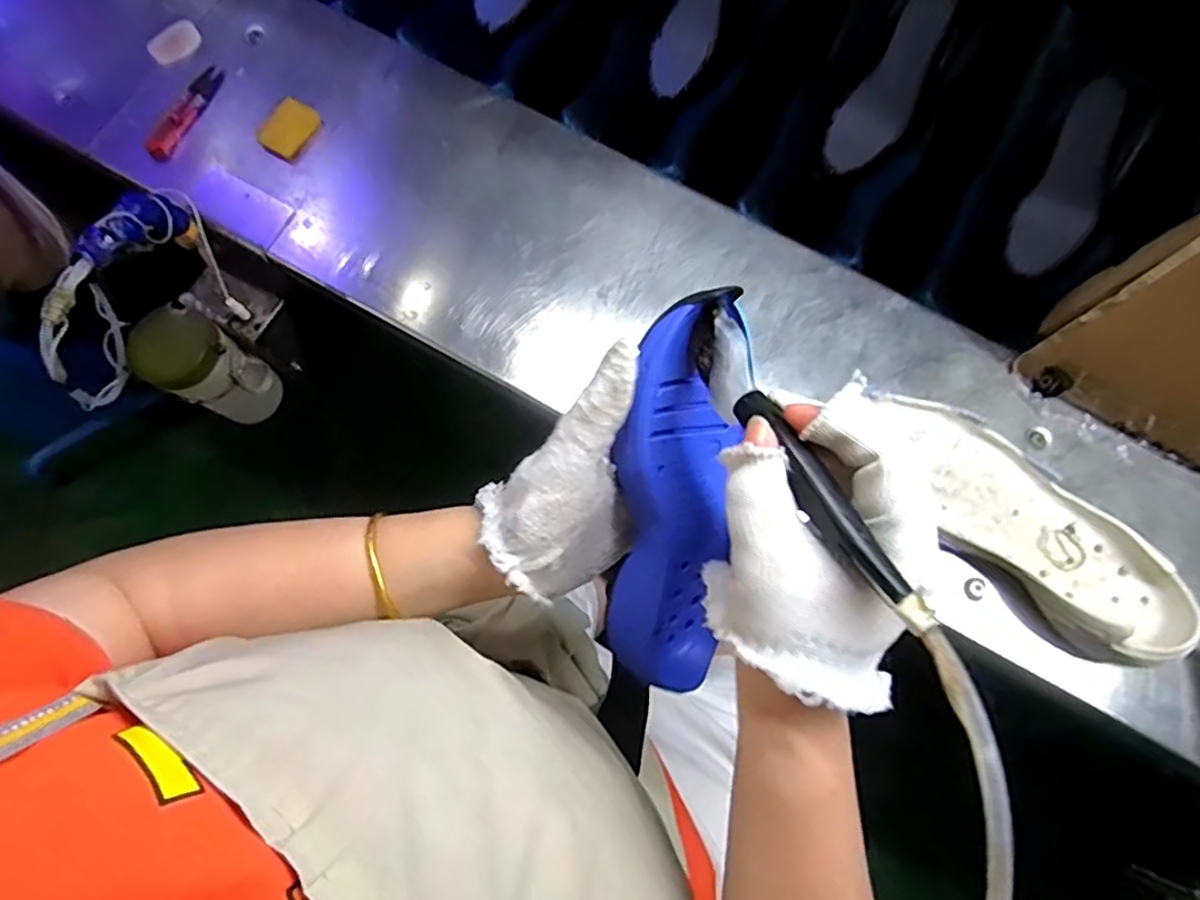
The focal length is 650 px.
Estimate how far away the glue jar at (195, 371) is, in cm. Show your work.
Opposite edges: (133, 327), (280, 405)
True span ≈ 16.3 cm
Span in the image = √((280 − 133)² + (405 − 327)²) = 166 px
Depth = focal length × true span ÷ span in the image = 650 × 16.3 ÷ 166 = 63.8 cm
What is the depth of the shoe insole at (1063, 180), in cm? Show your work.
Opposite edges: (1121, 86), (1019, 275)
True span ≈ 19.8 cm
Span in the image = √((1121 − 1019)² + (275 − 86)²) = 215 px
Depth = focal length × true span ÷ span in the image = 650 × 19.8 ÷ 215 = 59.9 cm
